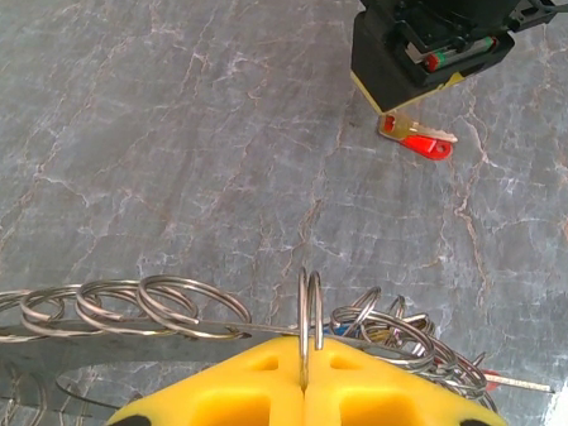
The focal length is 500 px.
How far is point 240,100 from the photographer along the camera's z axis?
1.142 feet

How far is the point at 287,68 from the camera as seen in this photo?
14.30 inches

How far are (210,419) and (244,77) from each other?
1.023 ft

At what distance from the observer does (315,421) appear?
2.56 inches

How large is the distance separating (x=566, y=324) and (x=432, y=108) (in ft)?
0.534

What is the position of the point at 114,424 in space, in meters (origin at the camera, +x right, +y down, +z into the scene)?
(-0.022, 0.027, 0.066)

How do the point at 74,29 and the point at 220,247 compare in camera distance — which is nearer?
the point at 220,247

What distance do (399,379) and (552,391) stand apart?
0.228 m

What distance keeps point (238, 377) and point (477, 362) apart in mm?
220

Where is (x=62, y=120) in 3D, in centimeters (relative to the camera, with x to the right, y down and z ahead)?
(-15.0, -6.3, 33.7)

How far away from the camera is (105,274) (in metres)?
0.285

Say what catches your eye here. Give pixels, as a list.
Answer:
- keyring (171, 298)

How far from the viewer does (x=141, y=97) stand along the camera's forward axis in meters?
0.348

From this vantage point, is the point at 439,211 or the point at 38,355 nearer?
the point at 38,355

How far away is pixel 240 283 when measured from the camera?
0.929ft

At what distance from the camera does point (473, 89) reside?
1.169 ft

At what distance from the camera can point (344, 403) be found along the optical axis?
0.073m

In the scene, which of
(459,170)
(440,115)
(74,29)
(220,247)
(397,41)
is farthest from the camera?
(74,29)
